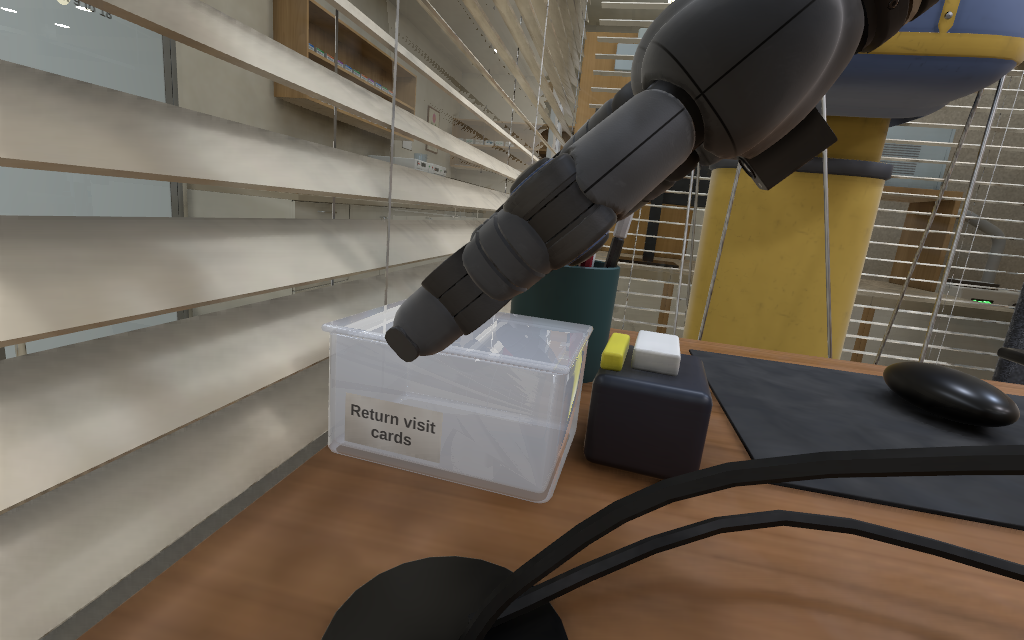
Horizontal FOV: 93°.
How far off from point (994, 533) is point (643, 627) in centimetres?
19.9

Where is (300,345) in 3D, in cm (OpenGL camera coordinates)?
(-11.0, -1.3, -25.2)

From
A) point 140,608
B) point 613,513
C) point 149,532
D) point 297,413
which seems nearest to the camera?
point 613,513

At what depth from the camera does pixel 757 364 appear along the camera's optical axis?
1.561 feet

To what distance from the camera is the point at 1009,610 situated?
0.587 feet

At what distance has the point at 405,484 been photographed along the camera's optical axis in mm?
221

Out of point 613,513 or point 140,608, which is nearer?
point 613,513

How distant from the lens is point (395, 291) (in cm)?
38.2

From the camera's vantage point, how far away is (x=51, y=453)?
13.9 cm

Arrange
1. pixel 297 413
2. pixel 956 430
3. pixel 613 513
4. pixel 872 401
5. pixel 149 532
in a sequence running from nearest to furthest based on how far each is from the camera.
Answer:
1. pixel 613 513
2. pixel 149 532
3. pixel 297 413
4. pixel 956 430
5. pixel 872 401

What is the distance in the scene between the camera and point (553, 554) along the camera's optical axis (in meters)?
0.126

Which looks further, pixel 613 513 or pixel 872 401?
pixel 872 401

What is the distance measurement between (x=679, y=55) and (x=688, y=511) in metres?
0.187

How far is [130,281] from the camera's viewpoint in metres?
0.158

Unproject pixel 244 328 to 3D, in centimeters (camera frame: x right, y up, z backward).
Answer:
(-12.7, -0.4, -23.1)

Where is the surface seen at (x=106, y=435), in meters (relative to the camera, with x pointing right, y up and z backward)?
(-0.128, -0.037, -0.154)

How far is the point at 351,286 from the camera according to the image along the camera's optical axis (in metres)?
0.338

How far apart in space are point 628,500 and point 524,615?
0.061m

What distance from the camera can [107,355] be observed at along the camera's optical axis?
6.80 inches

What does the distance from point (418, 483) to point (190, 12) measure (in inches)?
8.00

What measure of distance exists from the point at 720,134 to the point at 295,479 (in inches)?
8.68

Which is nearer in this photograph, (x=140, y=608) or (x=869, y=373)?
(x=140, y=608)

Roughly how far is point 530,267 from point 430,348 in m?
0.049
